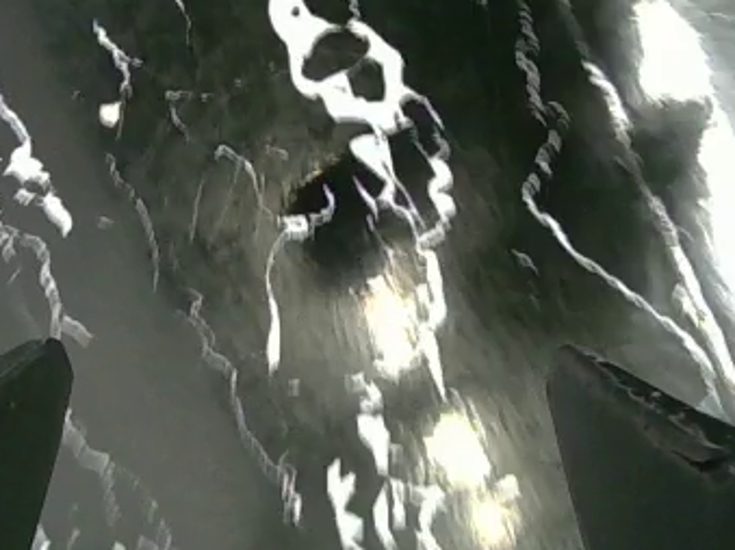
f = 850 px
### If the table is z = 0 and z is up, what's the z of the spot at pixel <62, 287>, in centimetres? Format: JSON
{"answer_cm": 0.0}

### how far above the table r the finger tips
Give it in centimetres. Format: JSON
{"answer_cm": 6.9}

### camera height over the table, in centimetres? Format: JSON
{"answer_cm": 20.3}

